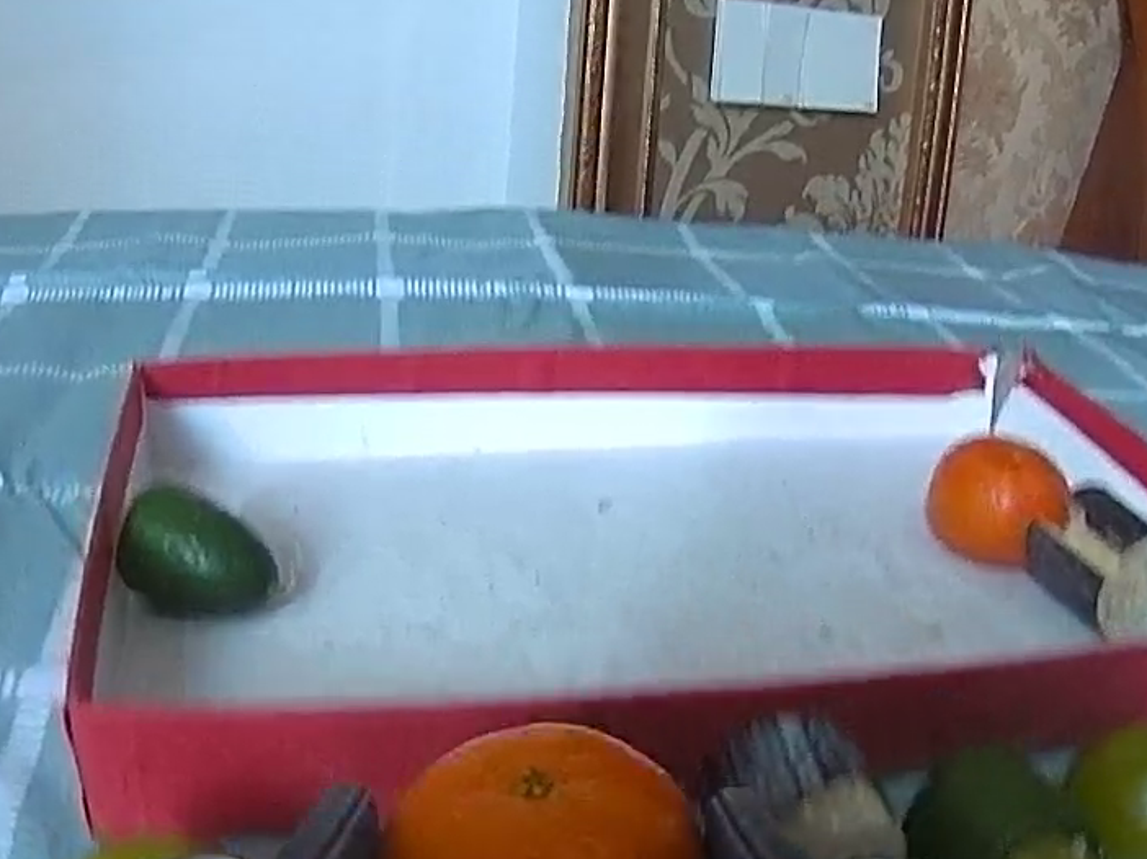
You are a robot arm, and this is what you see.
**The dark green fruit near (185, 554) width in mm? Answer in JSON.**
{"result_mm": 40}

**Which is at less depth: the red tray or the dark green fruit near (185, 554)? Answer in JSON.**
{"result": "dark green fruit"}

